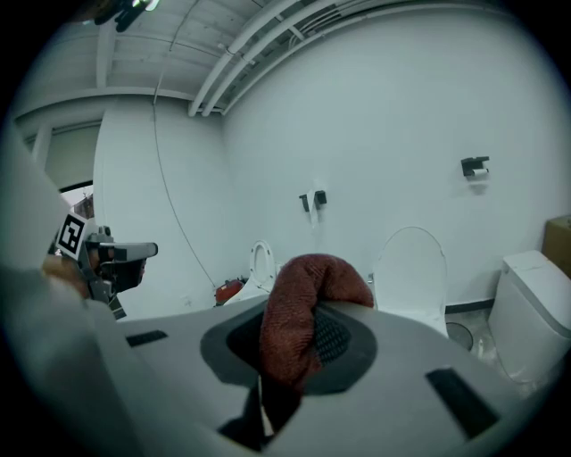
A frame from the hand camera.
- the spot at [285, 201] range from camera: 123.9 centimetres
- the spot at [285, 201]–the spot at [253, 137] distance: 81.9 centimetres
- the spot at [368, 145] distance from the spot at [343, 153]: 18.1 centimetres
